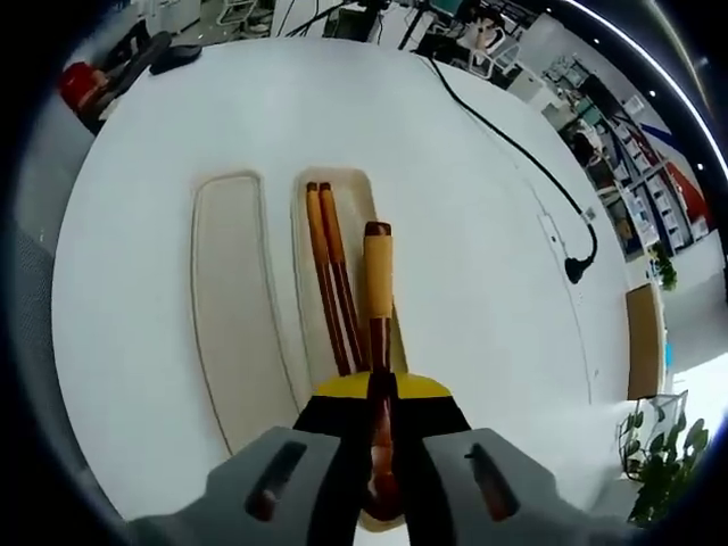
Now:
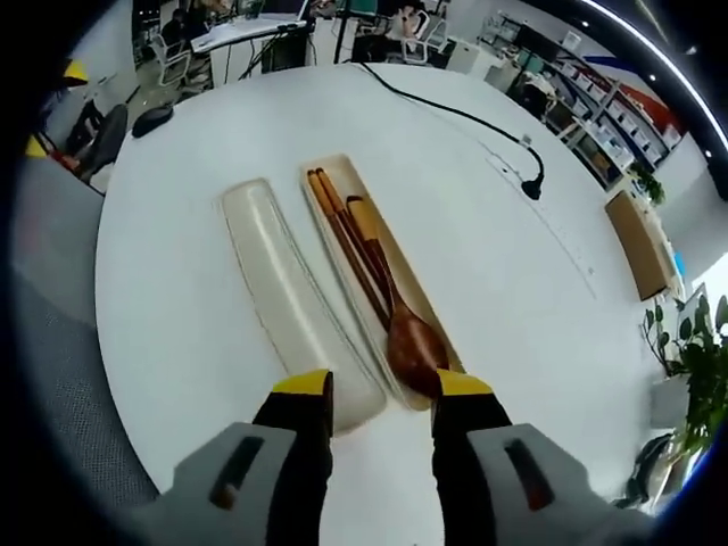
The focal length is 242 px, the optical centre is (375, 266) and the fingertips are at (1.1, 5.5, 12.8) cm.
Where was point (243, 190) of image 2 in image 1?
[228, 185]
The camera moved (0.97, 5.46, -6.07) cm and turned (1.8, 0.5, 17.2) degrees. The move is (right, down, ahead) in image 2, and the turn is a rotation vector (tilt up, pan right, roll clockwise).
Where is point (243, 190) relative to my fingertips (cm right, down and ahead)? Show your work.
In image 1: (228, 185)
Lens distortion: too large to triangulate
Depth by eye ≈ 21.4 cm
Right of the camera ≈ -13.6 cm
Down from the camera ≈ -7.9 cm
Offset = (right, down, depth) − fingertips = (-13.6, -7.9, 21.4) − (1.1, 5.5, 12.8) = (-14.7, -13.4, 8.6) cm
Between the fingers? no
